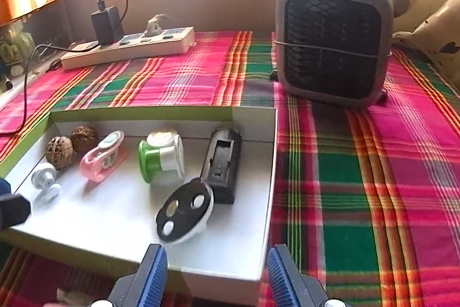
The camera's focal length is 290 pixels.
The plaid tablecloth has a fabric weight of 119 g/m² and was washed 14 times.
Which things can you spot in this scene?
There is a shallow box holding walnuts and several small pink, green, white and black items, plus a power strip with a plug, a heater-like appliance and a plaid tablecloth.

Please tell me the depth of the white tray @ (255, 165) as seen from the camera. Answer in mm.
225

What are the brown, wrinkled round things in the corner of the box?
They look like two walnuts.

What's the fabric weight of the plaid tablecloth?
119 g/m²

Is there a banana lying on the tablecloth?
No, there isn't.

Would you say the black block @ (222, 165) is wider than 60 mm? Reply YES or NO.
NO

